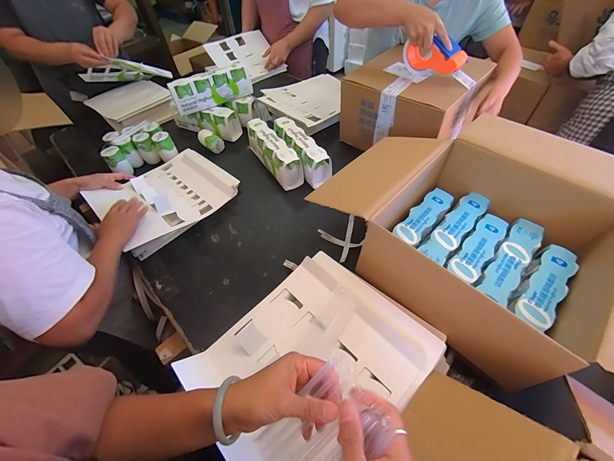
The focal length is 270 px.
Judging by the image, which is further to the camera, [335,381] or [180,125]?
[180,125]

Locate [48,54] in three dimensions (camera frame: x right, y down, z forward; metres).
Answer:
(-0.959, -0.652, 1.021)

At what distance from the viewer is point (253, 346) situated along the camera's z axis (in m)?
0.470

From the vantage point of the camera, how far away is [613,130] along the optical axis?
0.914 meters

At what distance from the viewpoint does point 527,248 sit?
541mm

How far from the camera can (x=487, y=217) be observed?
592mm

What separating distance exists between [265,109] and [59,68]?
0.805m

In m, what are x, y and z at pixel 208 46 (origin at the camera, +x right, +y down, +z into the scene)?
(-0.448, -0.834, 1.249)

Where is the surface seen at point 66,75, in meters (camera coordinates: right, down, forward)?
(-0.960, -0.617, 1.097)

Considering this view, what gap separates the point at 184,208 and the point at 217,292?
27.3 centimetres

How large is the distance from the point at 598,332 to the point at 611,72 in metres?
1.029

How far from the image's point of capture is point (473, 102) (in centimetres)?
80.6

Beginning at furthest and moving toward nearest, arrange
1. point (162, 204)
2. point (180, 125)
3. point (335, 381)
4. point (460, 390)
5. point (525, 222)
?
point (180, 125), point (162, 204), point (525, 222), point (460, 390), point (335, 381)

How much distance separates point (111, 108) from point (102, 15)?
545 millimetres

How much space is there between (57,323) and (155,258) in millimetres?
293

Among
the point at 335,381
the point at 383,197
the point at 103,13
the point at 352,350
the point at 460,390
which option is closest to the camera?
the point at 335,381

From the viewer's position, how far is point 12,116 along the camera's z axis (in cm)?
72.6

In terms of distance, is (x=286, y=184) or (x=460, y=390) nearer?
(x=460, y=390)

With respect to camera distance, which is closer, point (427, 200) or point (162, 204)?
point (427, 200)

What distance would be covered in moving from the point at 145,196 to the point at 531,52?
5.807 feet

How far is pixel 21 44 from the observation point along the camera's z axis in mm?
991

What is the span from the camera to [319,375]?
29.7cm

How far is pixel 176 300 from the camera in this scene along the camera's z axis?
620 millimetres
